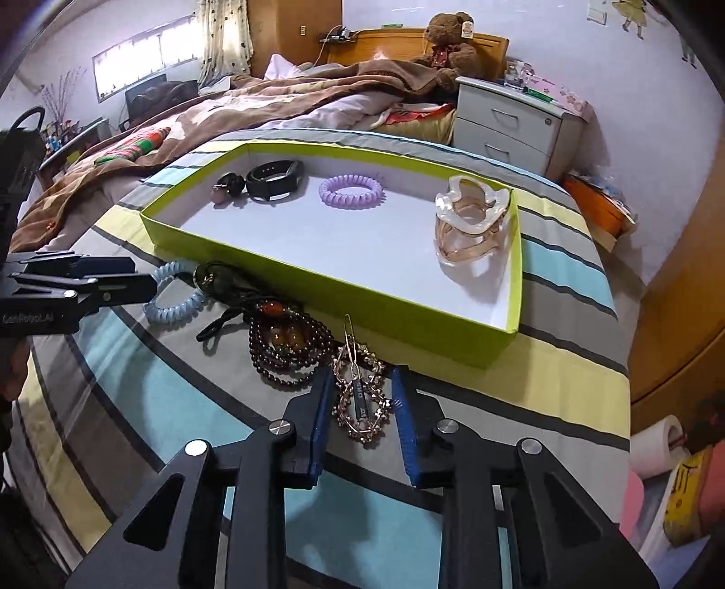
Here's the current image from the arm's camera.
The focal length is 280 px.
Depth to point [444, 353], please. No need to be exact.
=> 13 cm from the camera.
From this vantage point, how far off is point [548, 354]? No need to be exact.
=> 13 cm or so.
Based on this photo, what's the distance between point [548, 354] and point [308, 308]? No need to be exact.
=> My estimate is 14 cm.
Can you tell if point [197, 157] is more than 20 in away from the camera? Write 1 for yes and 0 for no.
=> 0
